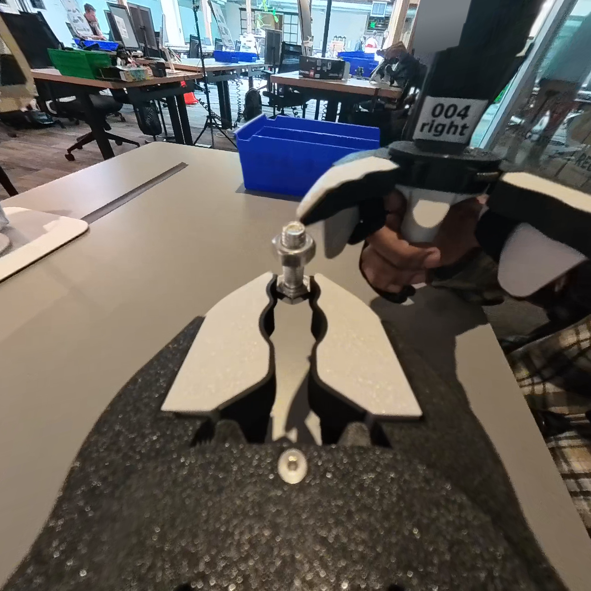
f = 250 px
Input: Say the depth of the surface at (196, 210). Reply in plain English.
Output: Somewhere near 1.5 feet.
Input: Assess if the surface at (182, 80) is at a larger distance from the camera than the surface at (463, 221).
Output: Yes.
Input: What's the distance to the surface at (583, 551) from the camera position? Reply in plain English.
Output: It's 0.5 feet away.
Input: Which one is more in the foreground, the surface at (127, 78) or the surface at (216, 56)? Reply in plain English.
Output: Looks like the surface at (127, 78).
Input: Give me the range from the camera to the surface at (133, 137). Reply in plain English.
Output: The depth is 10.1 feet.
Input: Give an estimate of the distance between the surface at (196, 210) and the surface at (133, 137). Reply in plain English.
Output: It comes to 12.1 feet.
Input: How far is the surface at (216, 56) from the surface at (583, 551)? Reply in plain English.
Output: It's about 15.6 feet.
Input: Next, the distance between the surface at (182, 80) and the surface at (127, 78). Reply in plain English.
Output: That's roughly 2.1 feet.
